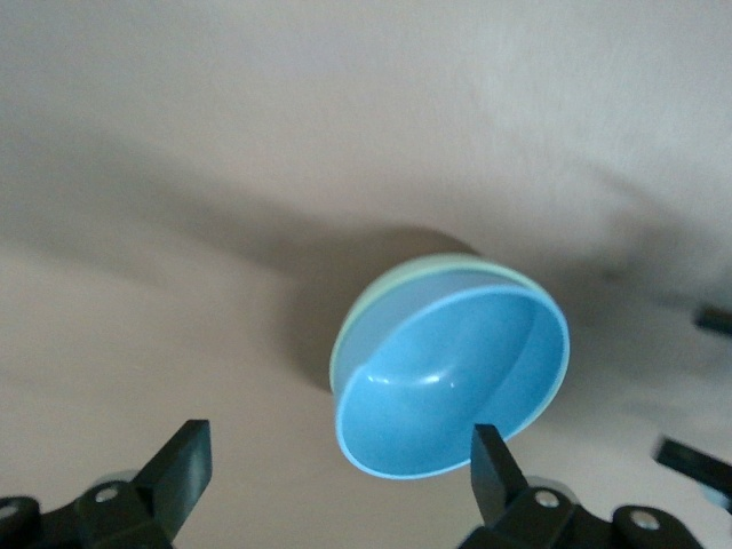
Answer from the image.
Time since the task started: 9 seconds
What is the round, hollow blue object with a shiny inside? A bowl
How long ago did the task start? 9 seconds
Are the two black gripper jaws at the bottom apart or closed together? Apart
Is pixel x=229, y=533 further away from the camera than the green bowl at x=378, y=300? Yes
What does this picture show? A blue bowl nested in a pale green one sits on a plain light surface, with black gripper jaws at the bottom of the view.
